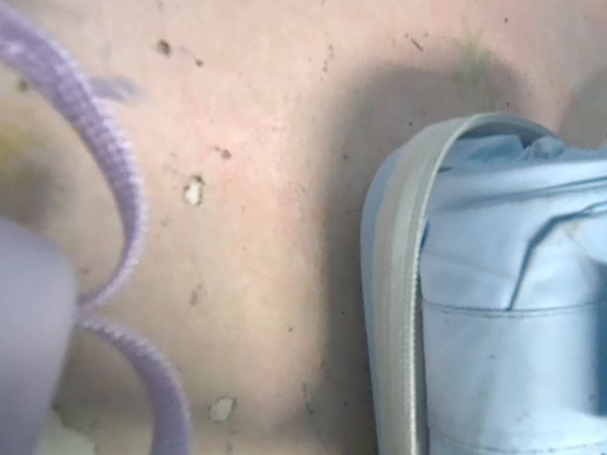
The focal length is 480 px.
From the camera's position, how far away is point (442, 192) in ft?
0.291

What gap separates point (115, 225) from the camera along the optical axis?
0.079 m

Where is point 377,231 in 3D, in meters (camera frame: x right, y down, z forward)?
(0.014, 0.001, 0.090)

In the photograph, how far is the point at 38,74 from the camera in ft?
0.245

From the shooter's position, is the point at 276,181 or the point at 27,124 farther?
the point at 276,181

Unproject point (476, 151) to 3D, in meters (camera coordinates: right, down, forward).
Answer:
(0.035, -0.014, 0.095)

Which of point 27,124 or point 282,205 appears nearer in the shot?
point 27,124

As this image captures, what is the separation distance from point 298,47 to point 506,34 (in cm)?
7.6

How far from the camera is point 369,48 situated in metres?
0.111

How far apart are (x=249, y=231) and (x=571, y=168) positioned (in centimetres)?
5.9

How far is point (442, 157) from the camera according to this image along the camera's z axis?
89 mm

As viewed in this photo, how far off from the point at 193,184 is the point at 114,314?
0.023 m

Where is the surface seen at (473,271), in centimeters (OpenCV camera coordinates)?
(3.2, 0.8, 8.6)

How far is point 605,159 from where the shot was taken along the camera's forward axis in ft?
0.275

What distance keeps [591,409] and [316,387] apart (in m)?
0.055

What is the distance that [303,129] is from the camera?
9.9 centimetres

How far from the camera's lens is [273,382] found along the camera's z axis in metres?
0.091

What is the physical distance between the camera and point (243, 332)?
89 mm

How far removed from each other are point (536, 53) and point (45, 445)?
0.159m
